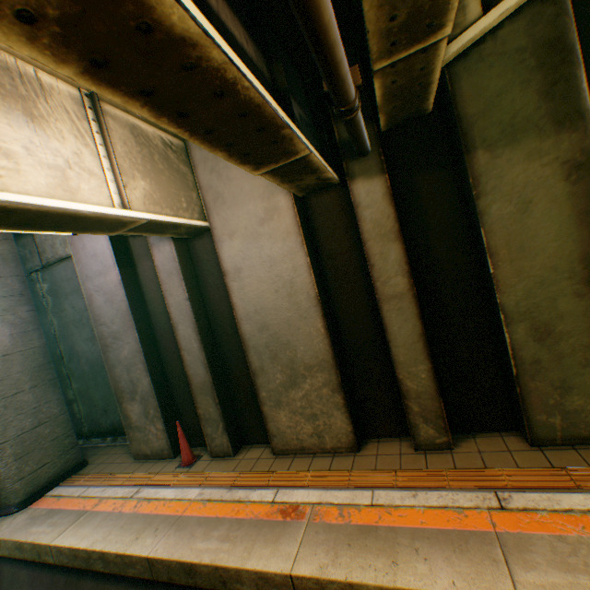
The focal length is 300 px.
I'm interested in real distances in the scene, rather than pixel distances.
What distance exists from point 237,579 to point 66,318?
742 cm

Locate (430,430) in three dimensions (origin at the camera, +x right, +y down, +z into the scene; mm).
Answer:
(1944, 1957, 4246)

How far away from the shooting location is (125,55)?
4.53 ft

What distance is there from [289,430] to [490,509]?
2892mm

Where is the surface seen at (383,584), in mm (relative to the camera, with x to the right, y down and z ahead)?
(817, 2654, 2709)

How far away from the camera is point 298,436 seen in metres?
4.99

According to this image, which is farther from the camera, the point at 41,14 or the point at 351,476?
the point at 351,476

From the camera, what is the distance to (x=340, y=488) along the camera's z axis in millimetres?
4004

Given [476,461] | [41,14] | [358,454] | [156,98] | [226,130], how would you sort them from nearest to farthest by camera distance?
[41,14], [156,98], [226,130], [476,461], [358,454]

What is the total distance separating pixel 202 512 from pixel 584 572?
423 cm

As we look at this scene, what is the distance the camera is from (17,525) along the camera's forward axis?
5.15m

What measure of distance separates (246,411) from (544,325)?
4.88 meters

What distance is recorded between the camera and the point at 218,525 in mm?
3943

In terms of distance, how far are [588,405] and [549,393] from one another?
40 cm

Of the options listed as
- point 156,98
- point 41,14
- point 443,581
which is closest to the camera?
point 41,14

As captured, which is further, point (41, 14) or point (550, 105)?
point (550, 105)

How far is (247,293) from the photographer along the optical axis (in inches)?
194

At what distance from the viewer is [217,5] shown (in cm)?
197

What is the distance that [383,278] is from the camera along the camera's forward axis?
13.7 ft

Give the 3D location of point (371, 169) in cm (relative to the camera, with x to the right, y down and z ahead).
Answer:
(104, -171, 402)

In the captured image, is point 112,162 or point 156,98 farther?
point 112,162

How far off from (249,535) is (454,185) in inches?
207

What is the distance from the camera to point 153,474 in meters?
5.59
